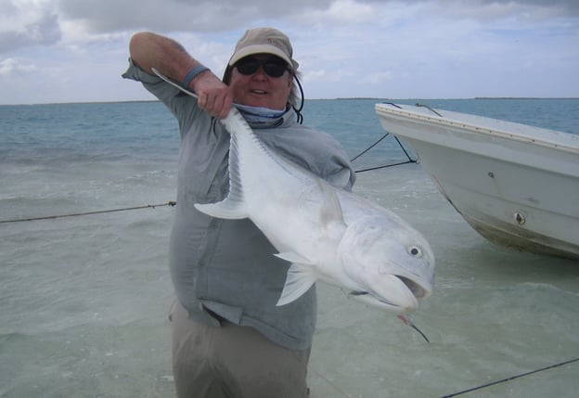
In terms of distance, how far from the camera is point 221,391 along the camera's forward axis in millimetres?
2508

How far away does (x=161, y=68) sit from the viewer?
2.59 m

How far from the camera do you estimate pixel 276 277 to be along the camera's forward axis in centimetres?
247

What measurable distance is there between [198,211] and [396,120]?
15.5 feet

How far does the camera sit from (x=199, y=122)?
8.72 ft

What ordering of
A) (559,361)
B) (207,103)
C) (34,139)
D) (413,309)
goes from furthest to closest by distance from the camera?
1. (34,139)
2. (559,361)
3. (207,103)
4. (413,309)

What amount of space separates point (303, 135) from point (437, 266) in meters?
4.63

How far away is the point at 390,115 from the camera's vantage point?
6.92 meters

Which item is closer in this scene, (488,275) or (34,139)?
(488,275)

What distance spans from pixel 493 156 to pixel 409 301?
15.0 ft

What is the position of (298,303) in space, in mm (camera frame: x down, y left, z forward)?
(461, -39, 2525)

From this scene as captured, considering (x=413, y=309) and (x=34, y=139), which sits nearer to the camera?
(x=413, y=309)

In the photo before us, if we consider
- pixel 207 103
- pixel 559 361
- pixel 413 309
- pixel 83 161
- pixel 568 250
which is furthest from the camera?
pixel 83 161

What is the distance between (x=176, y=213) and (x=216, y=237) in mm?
275

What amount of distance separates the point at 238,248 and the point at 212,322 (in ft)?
1.11

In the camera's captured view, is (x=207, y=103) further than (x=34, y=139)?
No

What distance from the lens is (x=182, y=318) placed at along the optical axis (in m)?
2.61

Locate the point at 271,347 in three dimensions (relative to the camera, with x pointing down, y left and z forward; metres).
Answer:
(0.64, 0.08, 2.48)

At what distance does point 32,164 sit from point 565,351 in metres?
18.1

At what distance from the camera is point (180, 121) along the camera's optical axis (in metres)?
2.78

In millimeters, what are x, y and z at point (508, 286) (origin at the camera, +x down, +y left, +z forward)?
(922, -2320, 6074)

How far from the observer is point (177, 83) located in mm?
2645

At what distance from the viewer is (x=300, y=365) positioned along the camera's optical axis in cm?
255
